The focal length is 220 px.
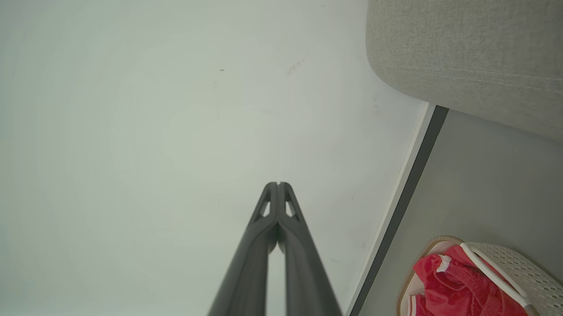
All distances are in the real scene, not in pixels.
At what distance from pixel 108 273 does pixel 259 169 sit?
2.276 feet

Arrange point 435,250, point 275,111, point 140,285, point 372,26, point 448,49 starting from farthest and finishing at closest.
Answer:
point 140,285 → point 275,111 → point 435,250 → point 372,26 → point 448,49

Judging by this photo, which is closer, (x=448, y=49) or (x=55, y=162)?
(x=448, y=49)

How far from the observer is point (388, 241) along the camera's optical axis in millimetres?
740

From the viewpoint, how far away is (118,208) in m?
0.639

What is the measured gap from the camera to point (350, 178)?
63.5cm

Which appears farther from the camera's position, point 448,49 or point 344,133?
point 344,133

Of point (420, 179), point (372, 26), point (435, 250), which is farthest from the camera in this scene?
point (420, 179)

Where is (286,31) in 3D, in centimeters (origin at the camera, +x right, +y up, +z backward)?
(1.4, 31.7, -46.5)

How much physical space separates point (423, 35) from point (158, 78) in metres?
0.522

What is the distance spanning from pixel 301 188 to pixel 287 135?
0.169 meters

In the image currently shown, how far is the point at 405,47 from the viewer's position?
252mm

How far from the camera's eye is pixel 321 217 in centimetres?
69.0

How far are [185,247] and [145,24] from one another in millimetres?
635

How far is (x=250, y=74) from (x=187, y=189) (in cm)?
36.7

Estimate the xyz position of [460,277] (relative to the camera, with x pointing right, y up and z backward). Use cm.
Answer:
(31.9, -18.2, -35.8)

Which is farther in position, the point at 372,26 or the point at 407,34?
the point at 372,26

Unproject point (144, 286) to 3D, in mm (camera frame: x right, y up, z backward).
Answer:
(-513, -426, -792)

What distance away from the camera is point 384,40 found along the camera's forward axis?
289mm

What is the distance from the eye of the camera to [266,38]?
1.539 feet

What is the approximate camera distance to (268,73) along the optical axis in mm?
502

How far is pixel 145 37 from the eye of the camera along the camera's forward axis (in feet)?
1.494

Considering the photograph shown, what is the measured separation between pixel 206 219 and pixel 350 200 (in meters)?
0.460
